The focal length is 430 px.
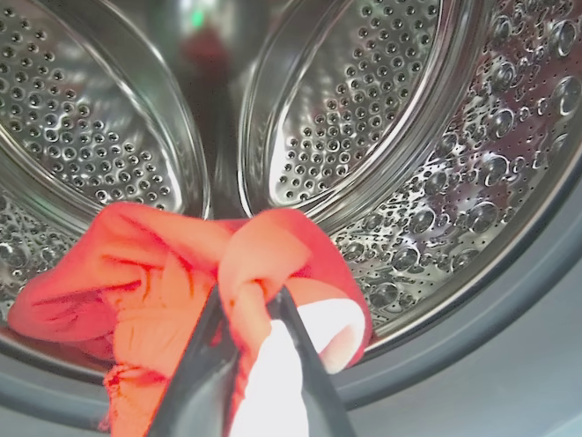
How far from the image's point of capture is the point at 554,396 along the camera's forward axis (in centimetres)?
13.9

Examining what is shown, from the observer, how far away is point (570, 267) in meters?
0.145

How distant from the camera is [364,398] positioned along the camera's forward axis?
0.167 m

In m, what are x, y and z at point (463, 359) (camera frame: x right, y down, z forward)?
(0.062, 0.052, 0.157)

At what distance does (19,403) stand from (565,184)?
217 millimetres

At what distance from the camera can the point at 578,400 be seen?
0.137 meters

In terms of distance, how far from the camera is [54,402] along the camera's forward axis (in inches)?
6.41

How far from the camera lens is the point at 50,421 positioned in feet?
0.504

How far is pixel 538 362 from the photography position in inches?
5.60

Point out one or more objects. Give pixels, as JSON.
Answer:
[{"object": "steel drum", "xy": [62, 88]}]

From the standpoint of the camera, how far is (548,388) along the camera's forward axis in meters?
0.140

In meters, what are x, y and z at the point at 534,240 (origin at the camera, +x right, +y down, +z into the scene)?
(0.087, 0.008, 0.161)
